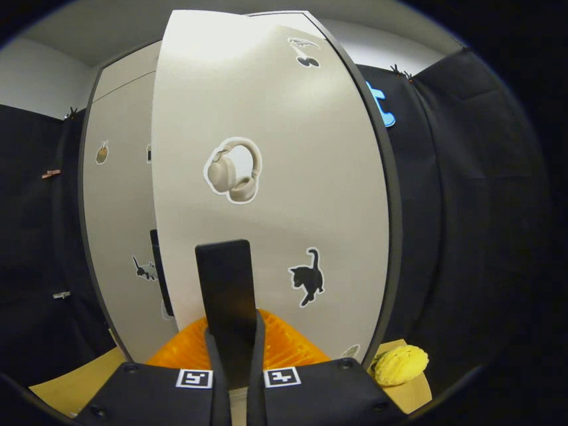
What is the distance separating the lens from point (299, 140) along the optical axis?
5.82 inches

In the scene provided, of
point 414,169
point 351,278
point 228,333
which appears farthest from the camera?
point 414,169

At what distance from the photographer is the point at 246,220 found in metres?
0.140

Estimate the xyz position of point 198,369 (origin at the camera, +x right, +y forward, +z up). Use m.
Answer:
(-0.033, 0.065, -0.080)

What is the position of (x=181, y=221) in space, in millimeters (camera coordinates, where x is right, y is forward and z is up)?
(-68, 130, -6)

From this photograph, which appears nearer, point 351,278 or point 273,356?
point 273,356

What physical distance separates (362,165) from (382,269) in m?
0.096

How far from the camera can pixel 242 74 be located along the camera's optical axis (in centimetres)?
13.9

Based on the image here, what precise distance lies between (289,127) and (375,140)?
75mm

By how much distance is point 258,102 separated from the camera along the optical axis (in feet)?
0.466

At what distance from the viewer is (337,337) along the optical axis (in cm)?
15.6

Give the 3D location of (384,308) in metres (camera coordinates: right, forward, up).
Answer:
(0.098, 0.164, -0.095)

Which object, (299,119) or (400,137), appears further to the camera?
(400,137)

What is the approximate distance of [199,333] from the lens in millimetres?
99

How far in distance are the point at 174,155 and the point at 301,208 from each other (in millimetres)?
98

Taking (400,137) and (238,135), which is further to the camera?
(400,137)

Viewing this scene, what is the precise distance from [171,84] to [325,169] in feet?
0.472

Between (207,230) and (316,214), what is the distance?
76 millimetres

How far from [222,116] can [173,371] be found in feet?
0.574

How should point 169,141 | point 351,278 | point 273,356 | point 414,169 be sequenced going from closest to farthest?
point 273,356, point 169,141, point 351,278, point 414,169

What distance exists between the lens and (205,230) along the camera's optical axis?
134 millimetres

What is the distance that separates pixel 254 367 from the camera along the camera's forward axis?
7.2cm

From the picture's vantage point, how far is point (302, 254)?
14.8cm
